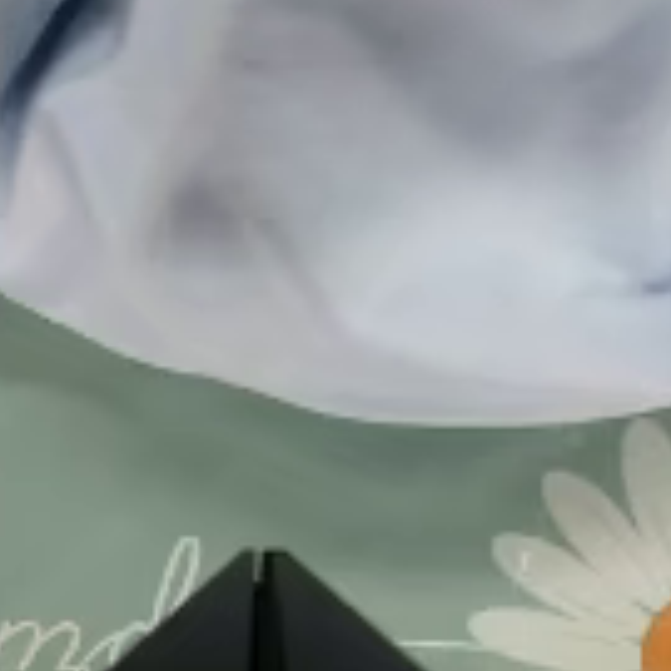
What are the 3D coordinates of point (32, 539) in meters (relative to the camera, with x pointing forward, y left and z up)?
(0.319, 0.086, -0.058)

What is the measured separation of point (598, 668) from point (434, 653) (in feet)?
0.140

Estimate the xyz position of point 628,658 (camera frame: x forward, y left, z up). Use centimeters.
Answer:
(30.4, -7.7, -8.5)

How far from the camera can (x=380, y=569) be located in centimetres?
30.8

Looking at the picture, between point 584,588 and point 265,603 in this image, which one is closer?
point 265,603

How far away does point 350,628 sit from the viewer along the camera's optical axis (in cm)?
15.8

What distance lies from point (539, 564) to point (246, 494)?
80mm

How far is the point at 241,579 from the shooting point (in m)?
0.177

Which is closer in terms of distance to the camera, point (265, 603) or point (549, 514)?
point (265, 603)

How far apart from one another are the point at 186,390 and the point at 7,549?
7.3 cm

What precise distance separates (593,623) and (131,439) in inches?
5.21

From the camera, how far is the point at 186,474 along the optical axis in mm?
310

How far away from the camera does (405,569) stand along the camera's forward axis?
307mm

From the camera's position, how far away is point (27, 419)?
31.2 cm

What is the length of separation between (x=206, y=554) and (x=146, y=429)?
1.52 inches

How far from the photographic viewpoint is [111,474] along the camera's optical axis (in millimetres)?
312

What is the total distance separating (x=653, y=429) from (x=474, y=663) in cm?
7.9

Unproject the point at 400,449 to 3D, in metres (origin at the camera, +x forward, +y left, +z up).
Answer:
(0.302, -0.017, -0.030)

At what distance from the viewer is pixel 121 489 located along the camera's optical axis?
1.027 ft

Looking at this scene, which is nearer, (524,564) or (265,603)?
(265,603)

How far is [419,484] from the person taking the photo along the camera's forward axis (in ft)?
0.992
